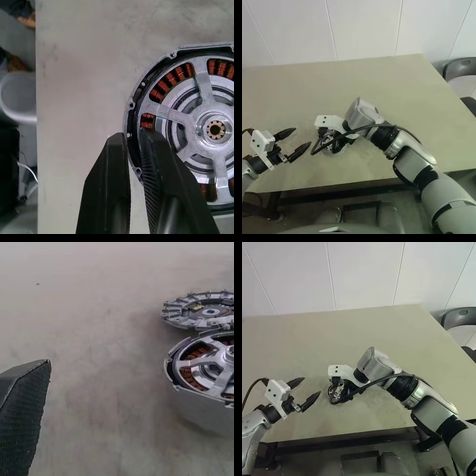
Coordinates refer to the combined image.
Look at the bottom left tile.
quick check: the surface at (154, 340) or the motor housing at (207, 415) closer to cam? Tell me briefly.
Closer: the motor housing at (207, 415)
Distance of the lid at (214, 310) from the lens? Tell me briefly.
Estimated at 24.1 cm.
Relative to the camera, is the surface at (127, 245) nearer than the surface at (218, 384)? Answer yes or no.
no
Give me the range from the camera to the surface at (221, 268). Tell me briefly.
Somewhere near 32.7 cm.
the surface at (103, 334) or the surface at (116, 376) nearer to camera
Tell me briefly.
The surface at (116, 376) is closer to the camera.
Find the distance between the surface at (201, 306) and the camera. Tell me briefly.
25.1 cm.
